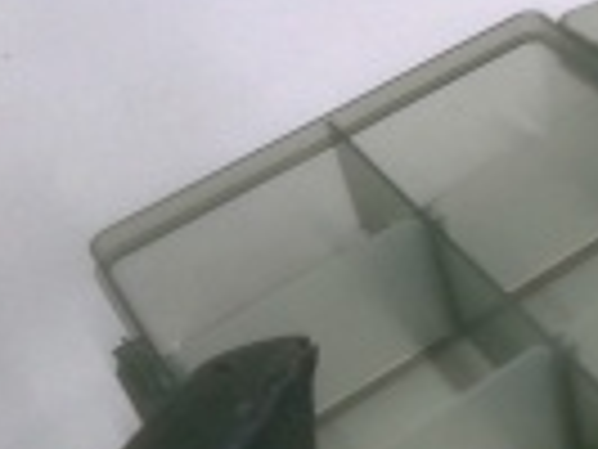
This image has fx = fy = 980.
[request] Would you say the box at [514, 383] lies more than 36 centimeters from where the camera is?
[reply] no
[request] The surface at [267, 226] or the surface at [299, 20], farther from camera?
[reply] the surface at [299, 20]
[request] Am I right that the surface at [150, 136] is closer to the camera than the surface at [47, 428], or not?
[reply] no
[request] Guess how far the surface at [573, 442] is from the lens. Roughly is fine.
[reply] 20 centimeters
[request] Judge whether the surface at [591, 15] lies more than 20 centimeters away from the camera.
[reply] yes
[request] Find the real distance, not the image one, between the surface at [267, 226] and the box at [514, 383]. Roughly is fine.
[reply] 9 centimeters
